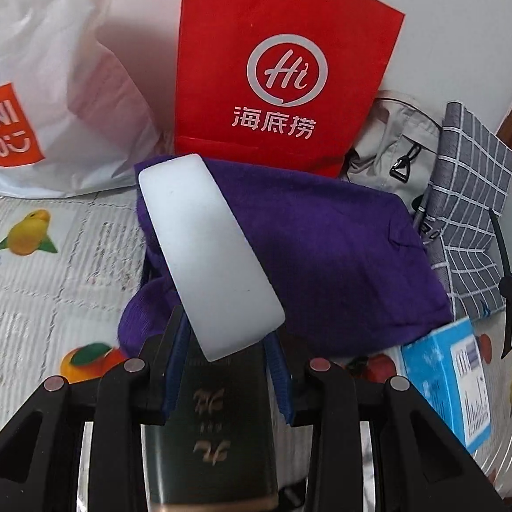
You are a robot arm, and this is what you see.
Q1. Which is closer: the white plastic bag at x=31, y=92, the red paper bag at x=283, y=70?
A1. The white plastic bag.

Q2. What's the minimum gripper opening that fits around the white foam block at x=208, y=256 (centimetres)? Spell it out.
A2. Three centimetres.

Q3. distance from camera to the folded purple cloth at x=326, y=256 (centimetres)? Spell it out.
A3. Thirty centimetres.

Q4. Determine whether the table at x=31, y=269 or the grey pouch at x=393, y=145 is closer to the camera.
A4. The table.

